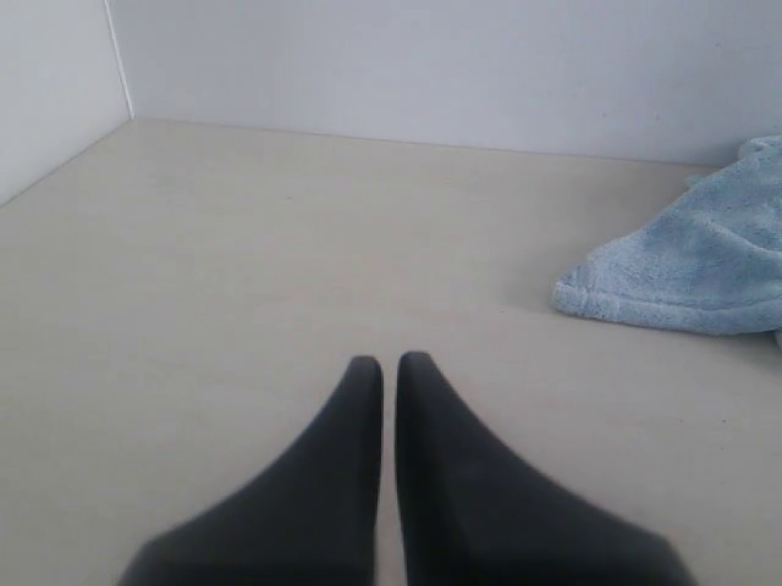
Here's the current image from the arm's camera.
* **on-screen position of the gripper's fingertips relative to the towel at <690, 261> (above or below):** below
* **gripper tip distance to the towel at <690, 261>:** 40.6 centimeters
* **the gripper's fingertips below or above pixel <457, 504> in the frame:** above
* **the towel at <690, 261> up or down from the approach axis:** down
